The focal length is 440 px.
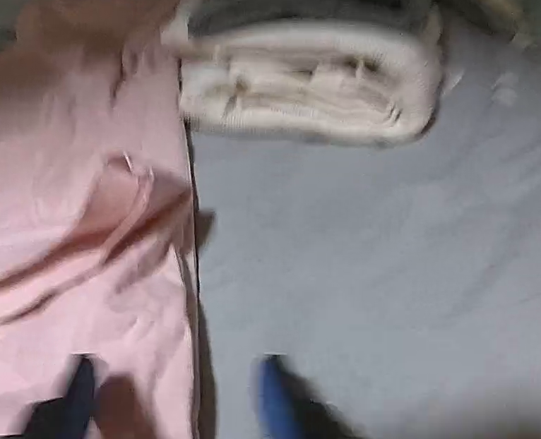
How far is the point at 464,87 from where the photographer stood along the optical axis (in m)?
0.258

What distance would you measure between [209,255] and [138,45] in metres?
0.232

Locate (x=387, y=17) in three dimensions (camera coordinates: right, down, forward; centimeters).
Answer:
(7.0, -11.2, 21.9)

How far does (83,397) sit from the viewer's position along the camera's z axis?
9.8 centimetres

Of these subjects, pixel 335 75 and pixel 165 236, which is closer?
pixel 165 236

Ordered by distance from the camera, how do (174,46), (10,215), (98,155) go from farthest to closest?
1. (174,46)
2. (98,155)
3. (10,215)

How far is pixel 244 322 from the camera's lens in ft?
0.531

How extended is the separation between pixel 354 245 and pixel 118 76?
23.8 centimetres

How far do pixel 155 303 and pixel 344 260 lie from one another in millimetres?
79

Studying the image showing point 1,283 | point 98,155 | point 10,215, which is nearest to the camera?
point 1,283

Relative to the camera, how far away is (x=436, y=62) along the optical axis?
24.3 cm

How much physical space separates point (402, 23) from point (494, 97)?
0.267ft

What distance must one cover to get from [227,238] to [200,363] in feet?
0.201

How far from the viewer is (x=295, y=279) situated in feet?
0.570

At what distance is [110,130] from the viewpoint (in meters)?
0.255

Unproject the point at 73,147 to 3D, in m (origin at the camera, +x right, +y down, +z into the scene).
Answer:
(-0.123, -0.048, 0.253)

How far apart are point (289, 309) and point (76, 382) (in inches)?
3.42

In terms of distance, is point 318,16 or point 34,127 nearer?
point 318,16

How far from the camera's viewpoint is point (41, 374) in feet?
0.471

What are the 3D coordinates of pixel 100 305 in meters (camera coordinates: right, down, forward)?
(-0.068, 0.034, 0.162)

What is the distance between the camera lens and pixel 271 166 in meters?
0.229

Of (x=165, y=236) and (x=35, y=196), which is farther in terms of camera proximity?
(x=35, y=196)

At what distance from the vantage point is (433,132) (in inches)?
9.09
